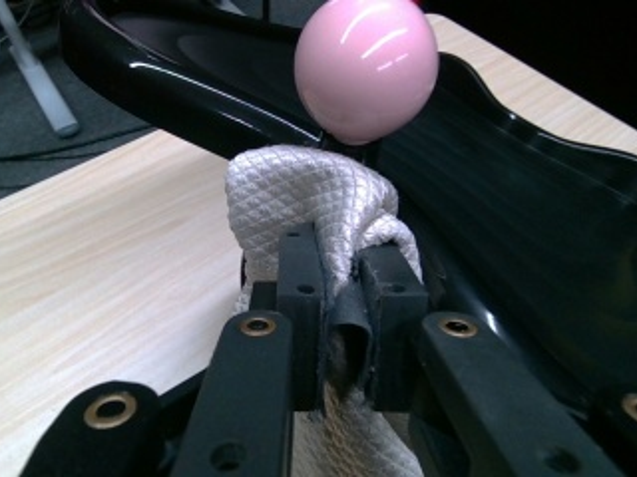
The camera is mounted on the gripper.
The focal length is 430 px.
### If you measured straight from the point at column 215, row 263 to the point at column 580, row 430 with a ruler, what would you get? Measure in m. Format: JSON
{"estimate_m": 0.319}

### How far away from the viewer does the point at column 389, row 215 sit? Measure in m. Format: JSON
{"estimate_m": 0.110}

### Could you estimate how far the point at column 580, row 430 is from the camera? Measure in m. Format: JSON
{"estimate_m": 0.053}

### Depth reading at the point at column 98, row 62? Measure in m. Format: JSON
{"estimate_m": 0.140}

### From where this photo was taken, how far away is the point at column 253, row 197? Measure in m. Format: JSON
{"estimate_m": 0.117}

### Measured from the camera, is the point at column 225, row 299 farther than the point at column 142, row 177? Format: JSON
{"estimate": false}

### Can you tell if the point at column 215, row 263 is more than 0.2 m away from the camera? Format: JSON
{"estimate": true}

